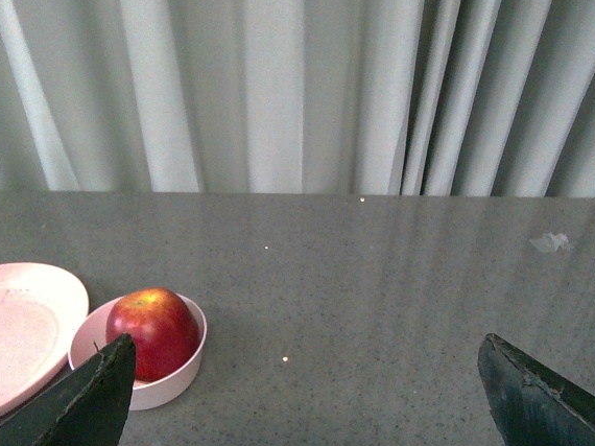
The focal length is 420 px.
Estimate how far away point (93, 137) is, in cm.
68.6
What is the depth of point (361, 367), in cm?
39.4
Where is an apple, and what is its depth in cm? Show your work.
Position in the image: (160, 323)
Edge pixels: (125, 295), (180, 366)
Span in the image = √((180 - 125)² + (366 - 295)²) = 90 px
Physical span ≈ 7.7 cm
Distance from the camera = focal length · physical span / span in the image = 420 · 7.7 / 90 = 35.9 cm
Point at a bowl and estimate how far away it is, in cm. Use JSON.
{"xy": [152, 394], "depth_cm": 34.2}
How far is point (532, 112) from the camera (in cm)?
61.5
